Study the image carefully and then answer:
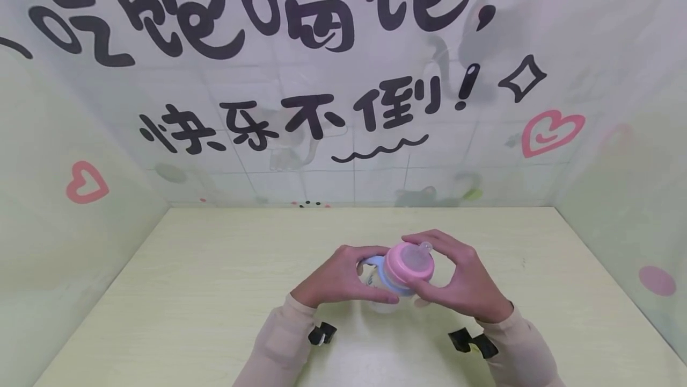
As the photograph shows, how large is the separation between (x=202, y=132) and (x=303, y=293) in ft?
1.240

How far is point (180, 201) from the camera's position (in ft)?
2.113

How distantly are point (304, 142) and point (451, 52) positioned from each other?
30.7 cm

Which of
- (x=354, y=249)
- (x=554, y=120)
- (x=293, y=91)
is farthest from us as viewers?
(x=554, y=120)

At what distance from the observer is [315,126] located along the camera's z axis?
1.596 ft

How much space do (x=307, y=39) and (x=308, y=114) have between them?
130 millimetres

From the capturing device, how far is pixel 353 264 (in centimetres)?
35.8

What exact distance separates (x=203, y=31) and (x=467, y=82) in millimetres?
418

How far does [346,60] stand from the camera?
397 mm

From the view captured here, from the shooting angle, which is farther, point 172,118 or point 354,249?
point 172,118

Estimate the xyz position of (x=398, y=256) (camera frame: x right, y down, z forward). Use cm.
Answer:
(5.8, 9.1, 32.7)

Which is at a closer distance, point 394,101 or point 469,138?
point 394,101

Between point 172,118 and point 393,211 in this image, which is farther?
point 393,211

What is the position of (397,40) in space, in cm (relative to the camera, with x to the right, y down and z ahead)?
(6.5, -24.5, 37.7)

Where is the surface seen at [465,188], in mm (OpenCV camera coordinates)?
(274, -7, 621)

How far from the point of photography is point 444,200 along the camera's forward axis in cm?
65.1

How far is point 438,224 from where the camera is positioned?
2.064 feet

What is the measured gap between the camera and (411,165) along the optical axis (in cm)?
57.4

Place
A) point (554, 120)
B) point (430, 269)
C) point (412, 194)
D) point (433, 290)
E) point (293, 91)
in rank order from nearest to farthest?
point (433, 290), point (430, 269), point (293, 91), point (554, 120), point (412, 194)

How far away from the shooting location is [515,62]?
0.412m

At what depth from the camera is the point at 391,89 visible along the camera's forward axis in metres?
0.433

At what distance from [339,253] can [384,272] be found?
6.9 centimetres

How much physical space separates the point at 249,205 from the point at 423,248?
50.0cm
